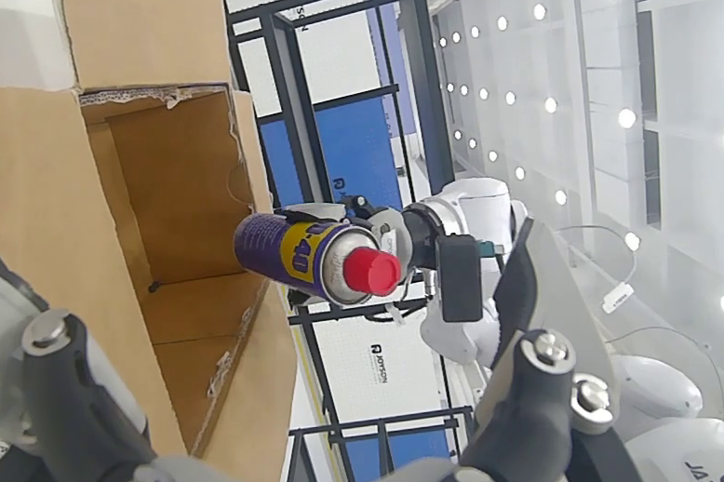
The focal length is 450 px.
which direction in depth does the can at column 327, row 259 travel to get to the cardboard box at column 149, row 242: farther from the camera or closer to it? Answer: Farther.
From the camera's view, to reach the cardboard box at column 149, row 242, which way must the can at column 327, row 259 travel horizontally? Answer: Left.
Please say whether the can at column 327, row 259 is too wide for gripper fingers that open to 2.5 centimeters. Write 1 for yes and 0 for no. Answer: 1
